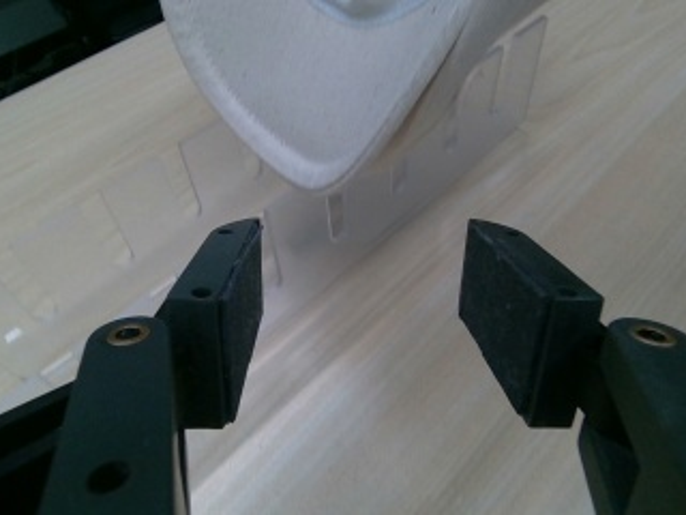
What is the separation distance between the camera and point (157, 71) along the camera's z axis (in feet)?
1.259

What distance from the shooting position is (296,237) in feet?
0.629

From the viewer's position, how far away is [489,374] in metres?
0.195

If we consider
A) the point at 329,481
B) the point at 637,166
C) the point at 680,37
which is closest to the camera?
the point at 329,481

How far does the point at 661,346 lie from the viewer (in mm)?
70

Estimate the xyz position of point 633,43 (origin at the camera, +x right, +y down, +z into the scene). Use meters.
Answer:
(0.210, -0.154, 0.338)

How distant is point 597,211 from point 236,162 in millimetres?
186

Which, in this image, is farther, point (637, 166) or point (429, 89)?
point (637, 166)

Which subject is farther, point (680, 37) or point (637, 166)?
point (680, 37)

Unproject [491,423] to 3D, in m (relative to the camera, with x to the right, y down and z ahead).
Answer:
(0.058, 0.065, 0.183)

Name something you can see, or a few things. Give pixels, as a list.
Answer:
- clear slotted plastic sheet (148,230)

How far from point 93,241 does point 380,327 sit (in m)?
0.131

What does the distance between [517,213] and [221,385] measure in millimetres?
207

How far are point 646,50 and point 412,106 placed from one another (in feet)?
0.925

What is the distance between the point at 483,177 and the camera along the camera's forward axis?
0.267 meters

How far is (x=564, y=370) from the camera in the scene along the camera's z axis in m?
0.082

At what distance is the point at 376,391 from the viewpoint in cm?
19.6

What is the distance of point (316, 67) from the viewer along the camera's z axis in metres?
0.204
